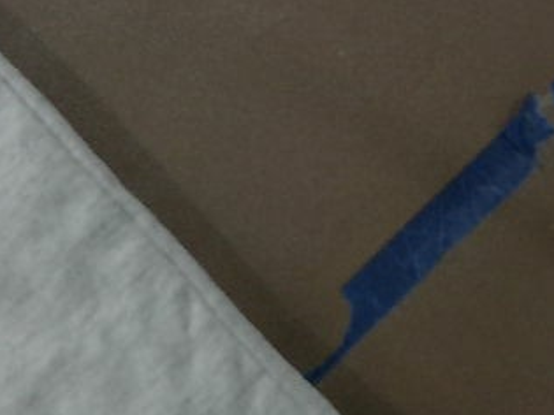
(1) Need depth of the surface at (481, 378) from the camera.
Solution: The surface at (481, 378) sits about 15.9 cm away.
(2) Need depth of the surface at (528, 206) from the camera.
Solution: The surface at (528, 206) sits about 16.3 cm away.
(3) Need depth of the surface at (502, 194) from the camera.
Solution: The surface at (502, 194) sits about 16.4 cm away.
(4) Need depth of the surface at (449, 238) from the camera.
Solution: The surface at (449, 238) sits about 16.4 cm away.
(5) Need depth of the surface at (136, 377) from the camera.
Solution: The surface at (136, 377) sits about 16.2 cm away.
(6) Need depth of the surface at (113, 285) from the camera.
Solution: The surface at (113, 285) sits about 16.4 cm away.
